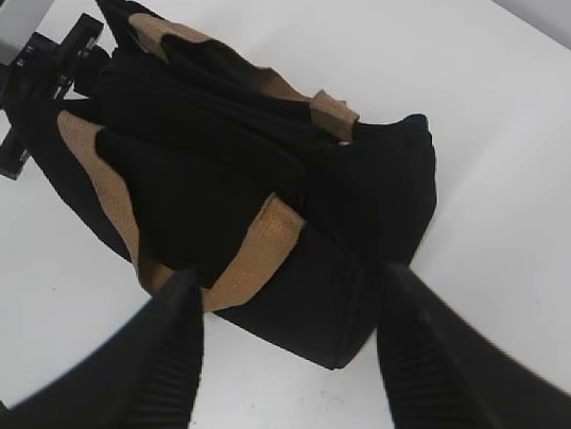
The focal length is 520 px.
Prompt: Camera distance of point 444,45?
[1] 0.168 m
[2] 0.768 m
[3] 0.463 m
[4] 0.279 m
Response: [3] 0.463 m

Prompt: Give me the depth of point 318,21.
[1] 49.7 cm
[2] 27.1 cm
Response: [1] 49.7 cm

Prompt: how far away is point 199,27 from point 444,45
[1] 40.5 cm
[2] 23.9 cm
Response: [2] 23.9 cm

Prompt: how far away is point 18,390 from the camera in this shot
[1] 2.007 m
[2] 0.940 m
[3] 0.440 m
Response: [3] 0.440 m

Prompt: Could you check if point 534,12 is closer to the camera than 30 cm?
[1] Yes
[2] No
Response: [2] No

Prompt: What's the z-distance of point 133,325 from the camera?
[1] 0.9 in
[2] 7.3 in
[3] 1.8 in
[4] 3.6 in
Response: [4] 3.6 in

